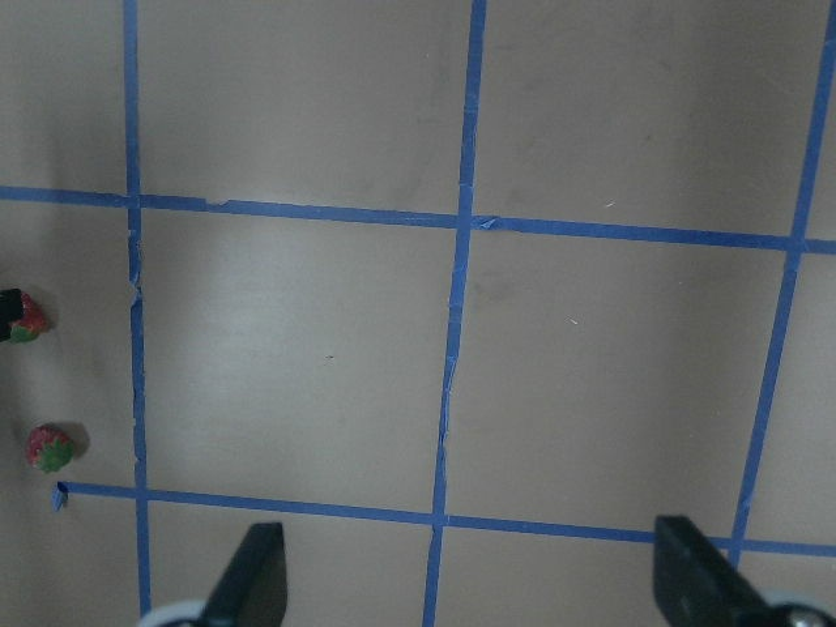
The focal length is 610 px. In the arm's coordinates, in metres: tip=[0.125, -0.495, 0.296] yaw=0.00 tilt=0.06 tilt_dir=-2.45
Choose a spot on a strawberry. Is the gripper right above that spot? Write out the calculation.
Strawberry: at (50, 447)
Where the gripper would land: (457, 336)
Error right in the picture: about -0.316 m
Error up in the picture: about -0.080 m
Picture right, in the arm's axes = (cos(yaw), sin(yaw)) = (cos(0.00), sin(0.00)) = (1.000, 0.000)
Picture up, in the arm's axes = (-sin(yaw), cos(yaw)) = (0.000, 1.000)
Move = error right * picture right + error up * picture up = -0.316 * (1.000, 0.000) + (-0.080) * (0.000, 1.000) = (-0.316, -0.080) m
New position = tip + move = (0.125, -0.495) + (-0.316, -0.080) = (-0.191, -0.575) m
Distance to move = sqrt((-0.316)^2 + (-0.080)^2) = 0.326 m
Lined up (within 0.02 m)? 0.326 >= 0.02, so no
